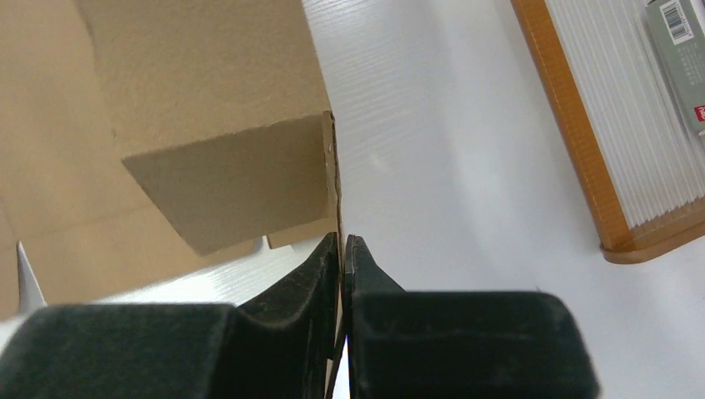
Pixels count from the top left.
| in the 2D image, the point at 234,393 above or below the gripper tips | Below |
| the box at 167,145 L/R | Left |
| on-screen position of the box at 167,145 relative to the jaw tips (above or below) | Above |
